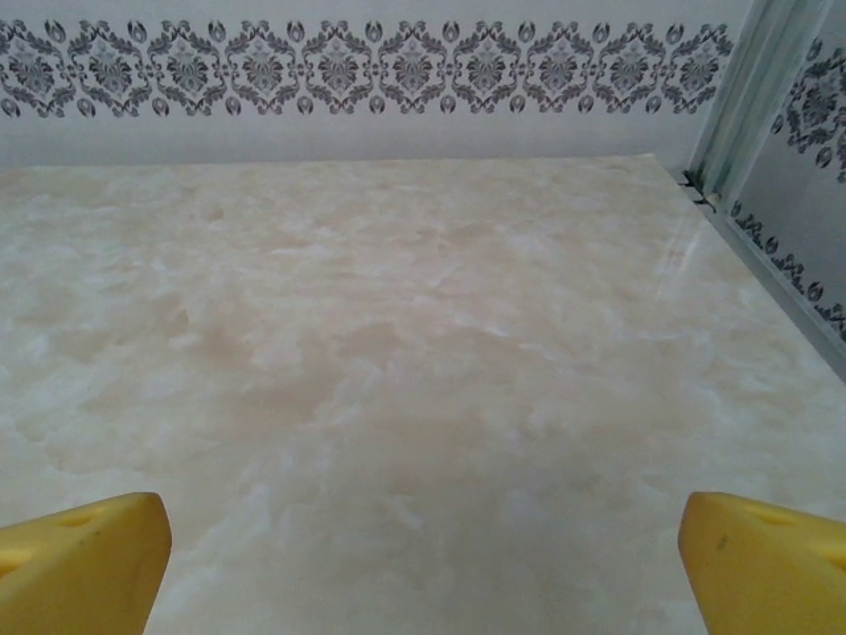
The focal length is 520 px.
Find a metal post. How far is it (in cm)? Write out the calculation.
Pixel: (742, 93)
Edges: (724, 82), (779, 108)
Size in pixels = √((779 - 724)² + (108 - 82)²) = 61 px
True size ≈ 4.8 cm
Distance from the camera = focal length · true size / size in pixels = 520 · 4.8 / 61 = 40.9 cm
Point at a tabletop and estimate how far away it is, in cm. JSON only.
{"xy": [397, 344], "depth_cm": 29.1}
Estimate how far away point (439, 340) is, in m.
0.294
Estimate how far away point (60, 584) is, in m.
0.067
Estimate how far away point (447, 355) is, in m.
0.287
